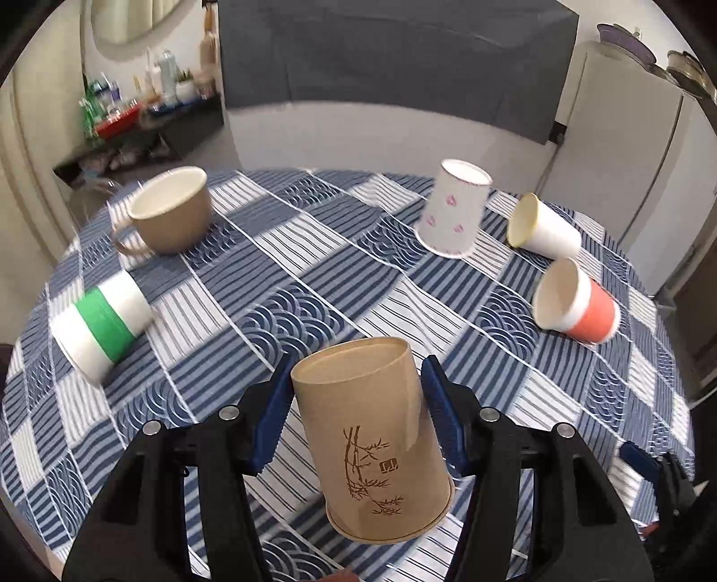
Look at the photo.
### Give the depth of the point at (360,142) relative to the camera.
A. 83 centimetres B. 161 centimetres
A. 83 centimetres

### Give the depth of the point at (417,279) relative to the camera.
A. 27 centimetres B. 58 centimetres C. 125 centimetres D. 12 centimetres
A. 27 centimetres

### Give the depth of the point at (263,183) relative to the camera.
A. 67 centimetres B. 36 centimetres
B. 36 centimetres

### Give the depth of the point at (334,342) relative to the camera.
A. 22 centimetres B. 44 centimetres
A. 22 centimetres

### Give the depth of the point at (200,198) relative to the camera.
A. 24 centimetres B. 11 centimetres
A. 24 centimetres

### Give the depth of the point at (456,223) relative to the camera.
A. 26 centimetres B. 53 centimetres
A. 26 centimetres

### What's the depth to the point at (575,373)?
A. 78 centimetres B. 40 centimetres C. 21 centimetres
C. 21 centimetres

